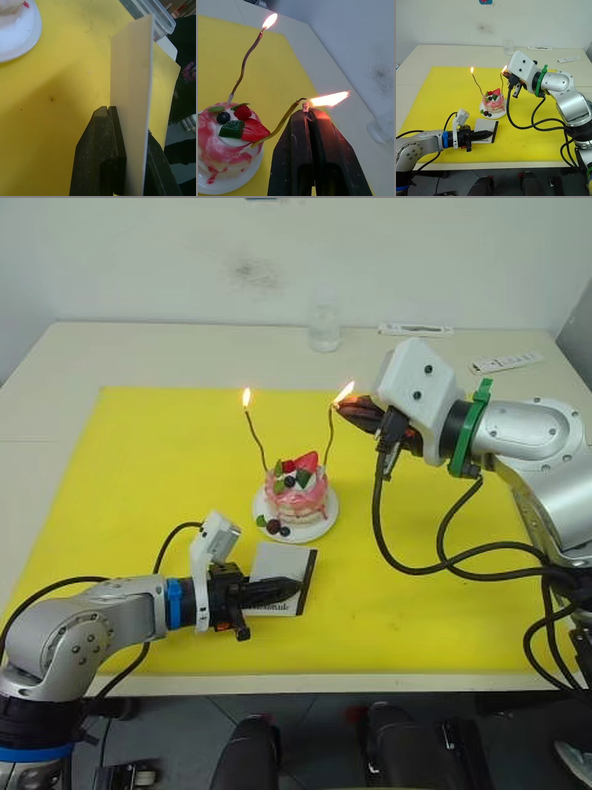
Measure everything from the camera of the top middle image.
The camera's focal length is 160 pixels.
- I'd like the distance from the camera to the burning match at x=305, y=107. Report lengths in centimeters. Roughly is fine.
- 9 cm.
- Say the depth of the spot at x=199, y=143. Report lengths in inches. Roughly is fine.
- Roughly 7 in from the viewpoint.
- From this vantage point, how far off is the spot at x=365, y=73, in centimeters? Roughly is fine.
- Roughly 64 cm.
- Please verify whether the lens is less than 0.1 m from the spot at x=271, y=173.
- Yes.
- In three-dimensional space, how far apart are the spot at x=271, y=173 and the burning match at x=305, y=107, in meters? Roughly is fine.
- Roughly 0.04 m.
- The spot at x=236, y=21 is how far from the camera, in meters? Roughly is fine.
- 0.49 m from the camera.
